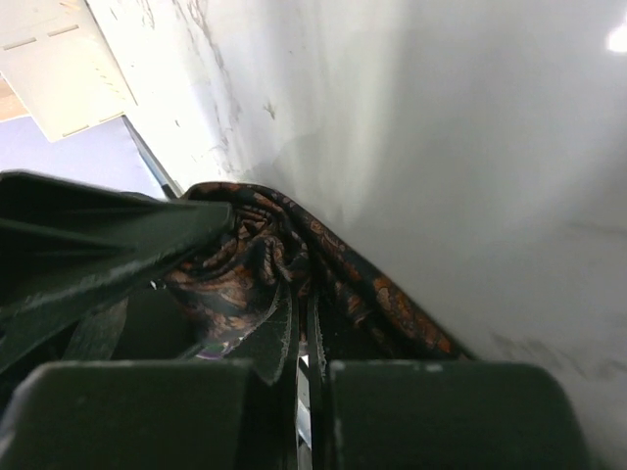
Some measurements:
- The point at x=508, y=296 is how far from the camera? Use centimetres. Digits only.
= 6.6
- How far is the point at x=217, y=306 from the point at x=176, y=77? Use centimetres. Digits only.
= 11.9
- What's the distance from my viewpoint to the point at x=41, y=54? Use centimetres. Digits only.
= 32.9
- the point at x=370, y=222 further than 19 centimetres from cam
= Nope
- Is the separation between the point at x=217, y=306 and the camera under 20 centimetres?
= Yep
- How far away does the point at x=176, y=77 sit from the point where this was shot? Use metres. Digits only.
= 0.190
